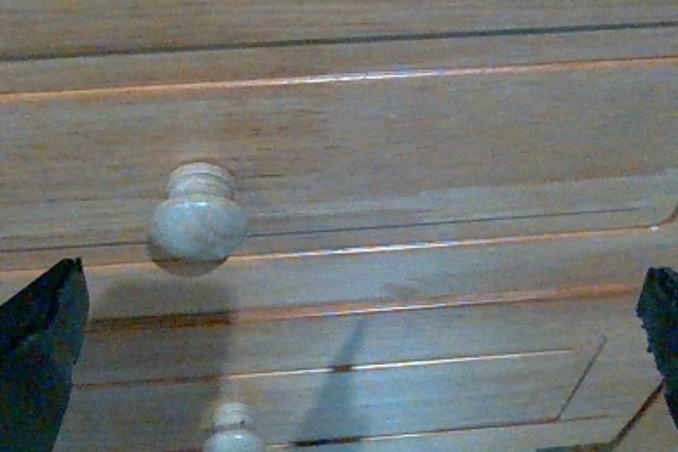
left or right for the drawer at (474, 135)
Right
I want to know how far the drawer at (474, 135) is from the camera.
16.9 centimetres
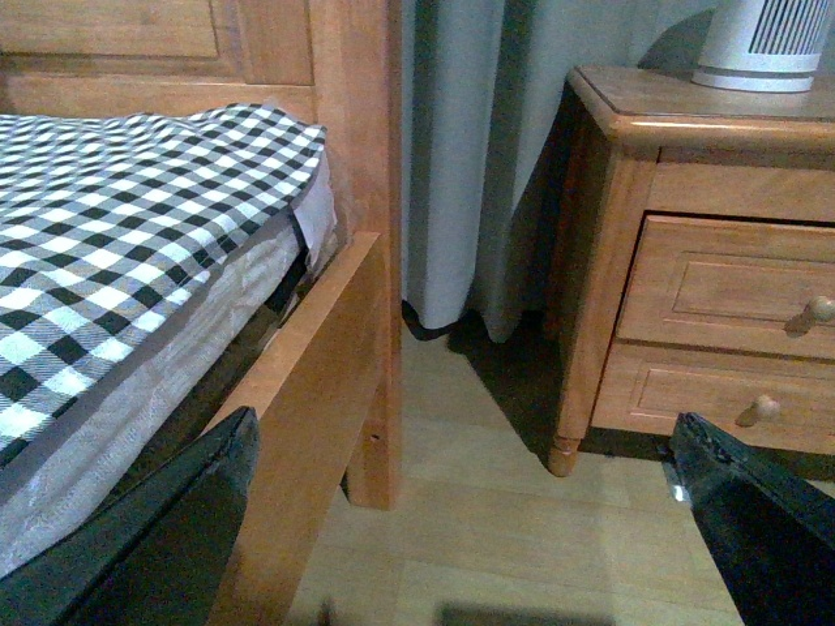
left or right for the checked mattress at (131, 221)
Left
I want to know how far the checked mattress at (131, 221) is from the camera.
24.6 centimetres
